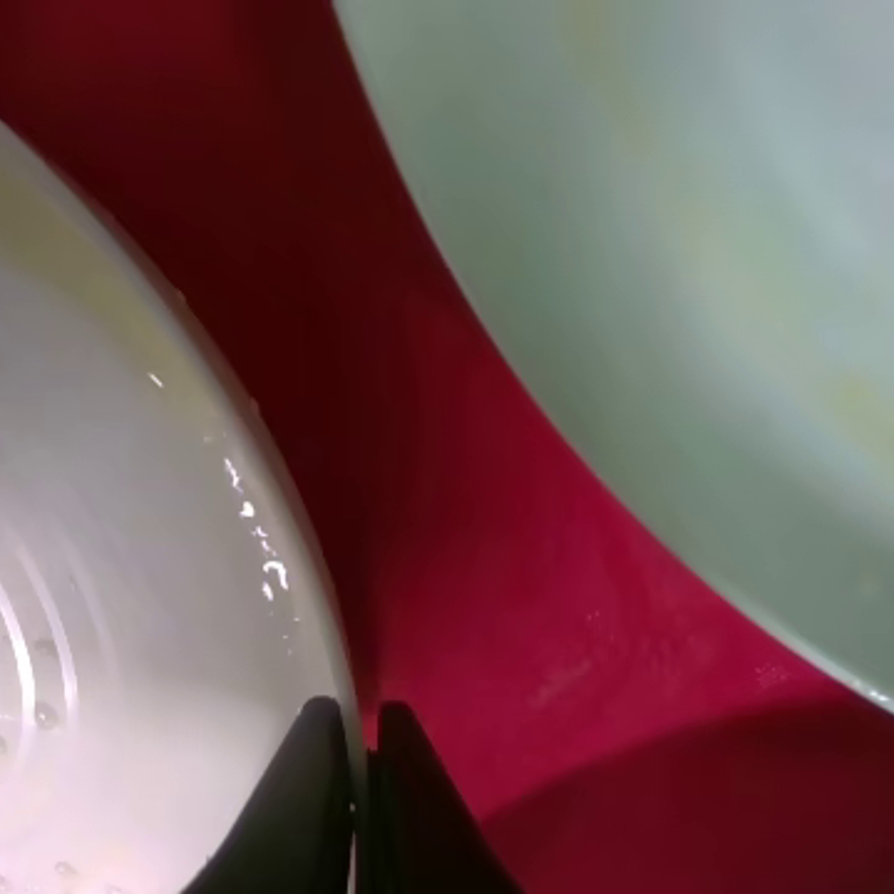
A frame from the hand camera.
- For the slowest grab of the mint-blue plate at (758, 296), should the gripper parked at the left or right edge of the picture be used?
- Left
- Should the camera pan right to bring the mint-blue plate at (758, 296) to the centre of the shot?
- Yes
